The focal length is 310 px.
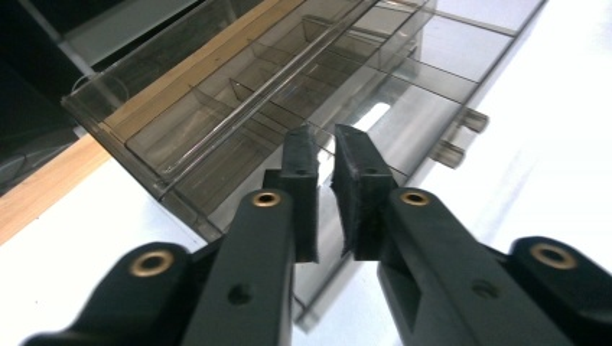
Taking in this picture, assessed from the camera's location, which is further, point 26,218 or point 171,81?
point 26,218

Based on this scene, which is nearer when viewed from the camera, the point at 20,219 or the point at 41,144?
the point at 20,219

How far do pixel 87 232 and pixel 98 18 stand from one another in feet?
4.778

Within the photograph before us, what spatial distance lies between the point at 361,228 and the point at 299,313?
129mm

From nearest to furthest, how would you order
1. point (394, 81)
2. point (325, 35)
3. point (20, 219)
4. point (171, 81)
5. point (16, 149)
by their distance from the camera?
point (325, 35) → point (171, 81) → point (394, 81) → point (20, 219) → point (16, 149)

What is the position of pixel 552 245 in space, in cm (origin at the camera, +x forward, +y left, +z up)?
(6.3, -5.0, -1.5)

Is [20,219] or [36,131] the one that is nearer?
[20,219]

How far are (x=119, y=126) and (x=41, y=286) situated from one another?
0.474ft

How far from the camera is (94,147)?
0.356 meters

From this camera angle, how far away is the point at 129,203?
0.276m

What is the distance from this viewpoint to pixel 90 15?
4.264ft

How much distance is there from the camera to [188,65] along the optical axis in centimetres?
25.0

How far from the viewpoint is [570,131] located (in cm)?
23.0

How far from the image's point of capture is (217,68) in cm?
26.6

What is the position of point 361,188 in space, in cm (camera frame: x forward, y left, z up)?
(8.4, -1.5, -0.4)

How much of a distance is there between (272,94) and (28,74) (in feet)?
4.913

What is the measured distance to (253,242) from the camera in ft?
0.209

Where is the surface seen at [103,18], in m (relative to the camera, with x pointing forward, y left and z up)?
(1.338, 0.871, 0.669)

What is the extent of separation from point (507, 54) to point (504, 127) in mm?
93

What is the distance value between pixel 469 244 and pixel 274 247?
1.53 inches

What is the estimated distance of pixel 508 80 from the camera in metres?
0.270

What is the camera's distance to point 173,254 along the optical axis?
0.063m

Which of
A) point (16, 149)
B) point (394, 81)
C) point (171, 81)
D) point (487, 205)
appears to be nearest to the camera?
point (487, 205)
